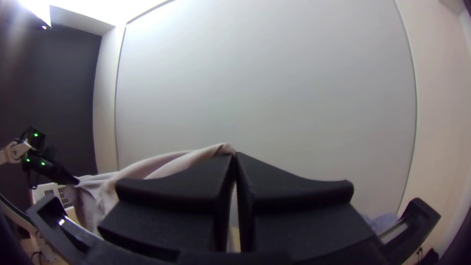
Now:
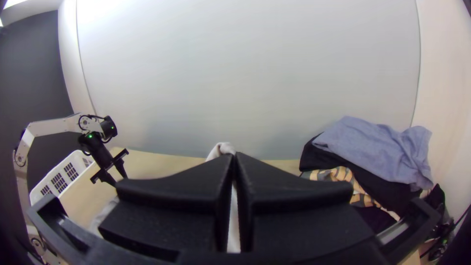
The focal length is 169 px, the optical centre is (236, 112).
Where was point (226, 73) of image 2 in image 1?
hidden
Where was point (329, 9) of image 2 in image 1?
[333, 115]
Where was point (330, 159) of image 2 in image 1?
hidden
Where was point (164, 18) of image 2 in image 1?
[198, 101]
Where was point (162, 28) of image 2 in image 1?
[195, 109]
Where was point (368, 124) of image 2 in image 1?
hidden
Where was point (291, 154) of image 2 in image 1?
hidden
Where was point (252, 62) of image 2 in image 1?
[264, 155]
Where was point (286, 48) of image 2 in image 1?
[292, 148]
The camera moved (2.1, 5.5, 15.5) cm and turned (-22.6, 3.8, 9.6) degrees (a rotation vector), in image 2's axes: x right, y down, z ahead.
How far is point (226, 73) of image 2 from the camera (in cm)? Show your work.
Same point in image 1: hidden, so can't triangulate
Estimated depth ≈ 58.1 cm
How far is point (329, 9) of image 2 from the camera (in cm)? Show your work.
Same point in image 1: (333, 115)
Lens distortion: too large to triangulate
Estimated depth ≈ 40.4 cm
